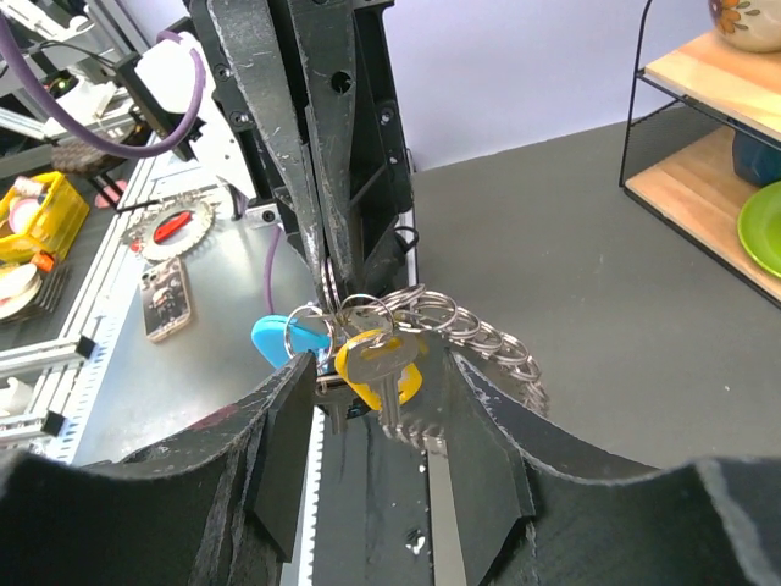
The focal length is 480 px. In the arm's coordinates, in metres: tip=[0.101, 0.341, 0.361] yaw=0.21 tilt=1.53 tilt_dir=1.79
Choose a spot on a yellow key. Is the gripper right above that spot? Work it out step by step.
Yellow key: at (361, 365)
Going straight down, the gripper lands at: (380, 365)
Offset right in the image ≈ -0.006 m
Offset up in the image ≈ 0.000 m
Image right, in the arm's axes = (cos(yaw), sin(yaw)) = (cos(0.21), sin(0.21)) = (0.978, 0.208)
Image up, in the arm's axes = (-sin(yaw), cos(yaw)) = (-0.208, 0.978)
Move = offset right × image right + offset up × image up = -0.006 × (0.978, 0.208) + 0.000 × (-0.208, 0.978) = (-0.006, -0.001) m
Target = tip + move = (0.101, 0.341) + (-0.006, -0.001) = (0.095, 0.340) m
Length of the move = √((-0.006)² + (-0.001)²) = 0.006 m
Lined up (within 0.02 m)? 0.006 < 0.02, so yes
